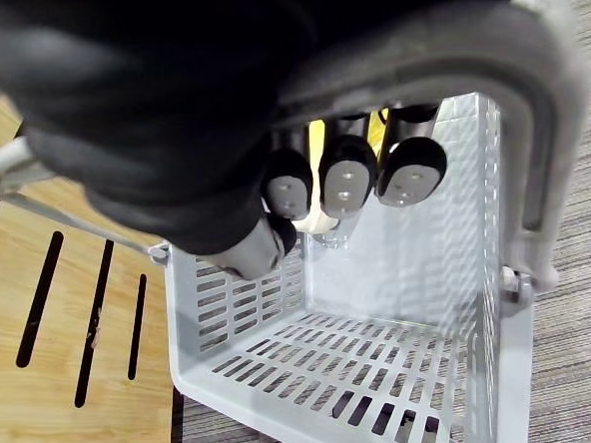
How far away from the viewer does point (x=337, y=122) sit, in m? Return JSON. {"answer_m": 0.097}
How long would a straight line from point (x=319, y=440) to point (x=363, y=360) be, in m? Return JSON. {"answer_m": 0.096}
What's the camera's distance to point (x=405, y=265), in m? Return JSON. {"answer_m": 0.361}
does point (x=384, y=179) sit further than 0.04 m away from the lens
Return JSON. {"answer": true}
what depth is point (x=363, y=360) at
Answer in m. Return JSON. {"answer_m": 0.287}
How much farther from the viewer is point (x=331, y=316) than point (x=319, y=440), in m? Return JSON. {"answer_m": 0.187}
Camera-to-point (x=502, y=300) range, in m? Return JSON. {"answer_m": 0.151}
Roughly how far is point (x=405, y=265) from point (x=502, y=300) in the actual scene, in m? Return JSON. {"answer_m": 0.212}
